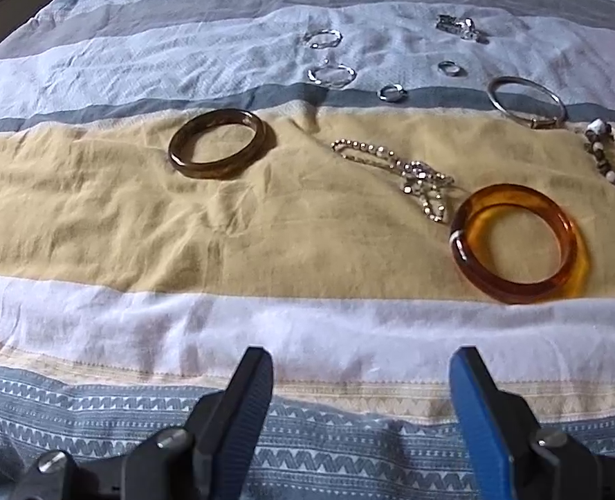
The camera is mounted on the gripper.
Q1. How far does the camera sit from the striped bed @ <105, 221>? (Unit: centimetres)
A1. 28.1 centimetres.

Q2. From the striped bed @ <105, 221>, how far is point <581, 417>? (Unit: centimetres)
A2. 31.2 centimetres.

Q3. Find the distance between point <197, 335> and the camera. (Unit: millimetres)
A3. 218 millimetres.

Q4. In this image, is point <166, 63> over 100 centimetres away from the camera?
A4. No.

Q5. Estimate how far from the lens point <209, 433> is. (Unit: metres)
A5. 0.079 metres.

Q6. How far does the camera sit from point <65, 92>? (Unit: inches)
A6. 16.1 inches.

